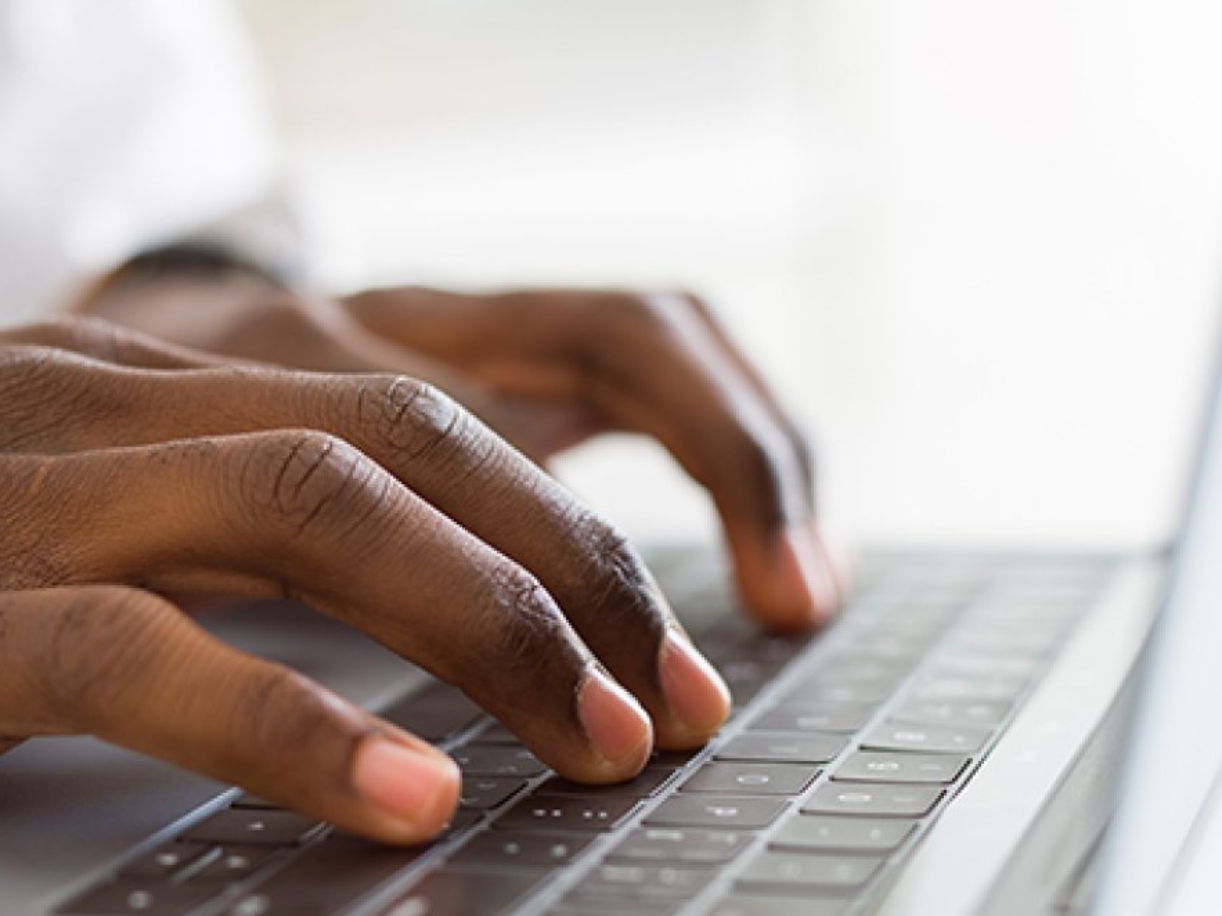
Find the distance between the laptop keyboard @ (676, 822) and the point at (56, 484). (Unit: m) approximately 0.139 meters
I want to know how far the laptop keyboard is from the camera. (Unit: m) approximately 0.518 meters
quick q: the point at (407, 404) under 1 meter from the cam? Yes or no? yes
